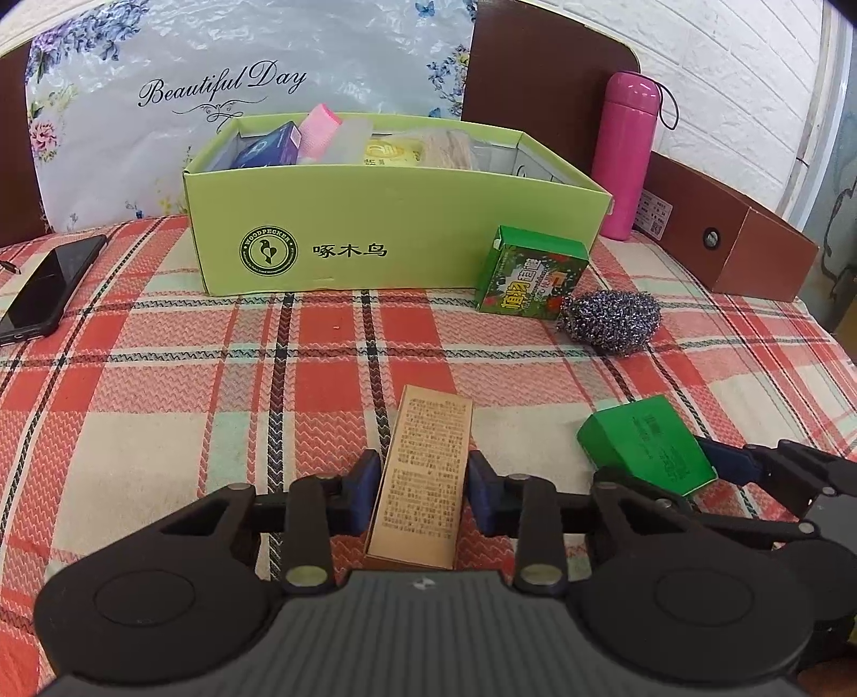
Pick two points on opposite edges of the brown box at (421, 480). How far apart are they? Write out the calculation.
Actual size ≈ 2.7 cm
Edge pixels: (382, 475), (463, 486)
Size in the image = √((463 - 382)² + (486 - 475)²) = 82 px
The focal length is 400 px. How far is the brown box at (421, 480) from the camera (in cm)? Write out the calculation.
Distance from the camera = focal length × actual size / size in the image = 400 × 2.7 / 82 = 13.2 cm
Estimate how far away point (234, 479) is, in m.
0.149
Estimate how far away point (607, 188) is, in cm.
37.2
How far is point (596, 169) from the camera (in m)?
0.372
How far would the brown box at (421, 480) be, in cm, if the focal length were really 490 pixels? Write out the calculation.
Distance from the camera = focal length × actual size / size in the image = 490 × 2.7 / 82 = 16.1 cm
